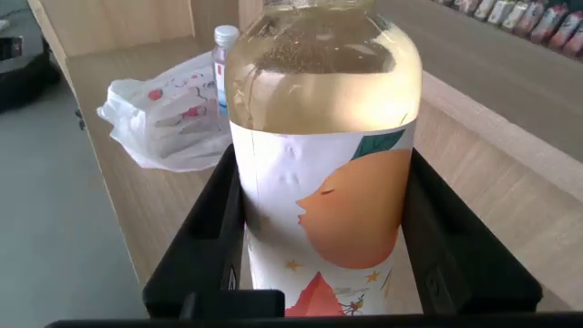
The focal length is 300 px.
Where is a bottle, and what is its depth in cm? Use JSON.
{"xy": [323, 155], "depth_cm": 8.2}
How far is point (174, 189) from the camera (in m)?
0.487
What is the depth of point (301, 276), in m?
0.103
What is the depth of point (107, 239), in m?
1.174
